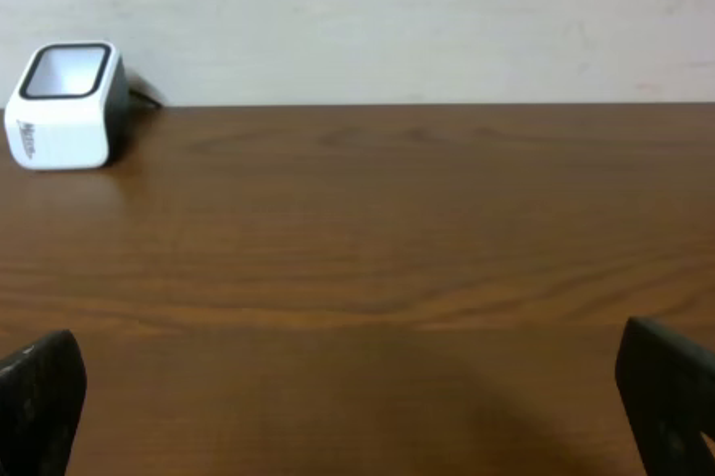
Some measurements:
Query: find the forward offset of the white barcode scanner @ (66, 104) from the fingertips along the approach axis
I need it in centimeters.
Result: To be level with the white barcode scanner @ (66, 104), the gripper must still advance 37.2 centimeters.
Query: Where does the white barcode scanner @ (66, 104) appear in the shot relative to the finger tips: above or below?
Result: In the shot, the white barcode scanner @ (66, 104) is above the finger tips.
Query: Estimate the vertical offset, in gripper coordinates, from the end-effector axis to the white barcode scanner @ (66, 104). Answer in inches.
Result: The up/down move of the end effector in its own frame that lines it up with the white barcode scanner @ (66, 104) is 2.2 inches down.
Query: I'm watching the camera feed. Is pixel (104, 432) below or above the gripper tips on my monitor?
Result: In the 2D image, pixel (104, 432) is below the gripper tips.
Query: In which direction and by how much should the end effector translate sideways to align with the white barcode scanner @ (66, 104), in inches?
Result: In the left-right direction, the white barcode scanner @ (66, 104) is displaced from the claw by 9.6 inches to the left.
